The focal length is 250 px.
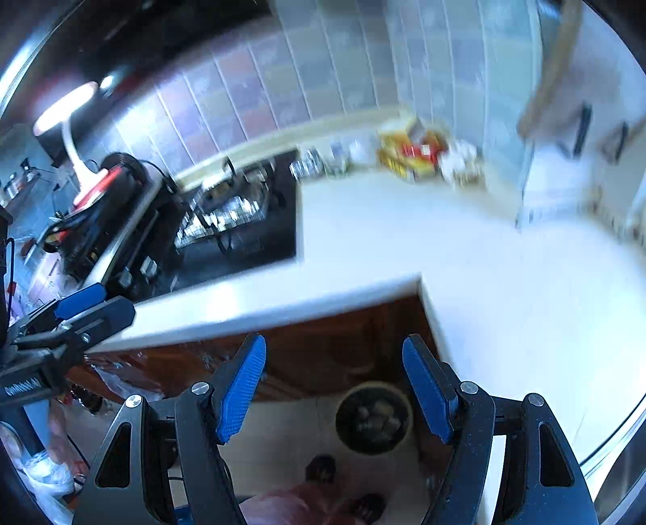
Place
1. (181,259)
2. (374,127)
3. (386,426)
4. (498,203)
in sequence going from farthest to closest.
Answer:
1. (386,426)
2. (374,127)
3. (181,259)
4. (498,203)

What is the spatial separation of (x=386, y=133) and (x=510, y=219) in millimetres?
336

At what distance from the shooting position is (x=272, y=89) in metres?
0.572

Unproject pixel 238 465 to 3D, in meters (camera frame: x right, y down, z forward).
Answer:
(-0.419, 0.859, 0.863)

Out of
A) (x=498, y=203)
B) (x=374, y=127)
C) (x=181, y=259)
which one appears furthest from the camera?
(x=374, y=127)

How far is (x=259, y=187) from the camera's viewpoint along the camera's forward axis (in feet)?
1.749

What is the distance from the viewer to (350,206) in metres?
0.452

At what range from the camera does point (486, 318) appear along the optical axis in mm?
287

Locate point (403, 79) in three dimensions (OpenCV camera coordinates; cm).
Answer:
(20.7, -56.0, 52.6)

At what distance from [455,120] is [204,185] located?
0.648 meters

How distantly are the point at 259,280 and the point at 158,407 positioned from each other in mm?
342

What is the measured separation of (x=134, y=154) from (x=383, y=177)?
859 mm

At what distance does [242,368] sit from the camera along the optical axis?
3.69 inches

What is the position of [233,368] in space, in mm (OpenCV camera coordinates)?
(-39, 37, 93)

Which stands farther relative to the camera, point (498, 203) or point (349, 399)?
point (349, 399)

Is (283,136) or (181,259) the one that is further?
(283,136)

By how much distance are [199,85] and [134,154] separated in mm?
358

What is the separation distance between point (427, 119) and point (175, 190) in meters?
0.799

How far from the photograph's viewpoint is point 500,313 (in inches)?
11.15

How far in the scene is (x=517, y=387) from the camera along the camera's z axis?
0.739ft

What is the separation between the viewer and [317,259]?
402 millimetres

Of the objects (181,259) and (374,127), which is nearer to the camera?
(181,259)

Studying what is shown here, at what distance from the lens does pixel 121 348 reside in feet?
1.476
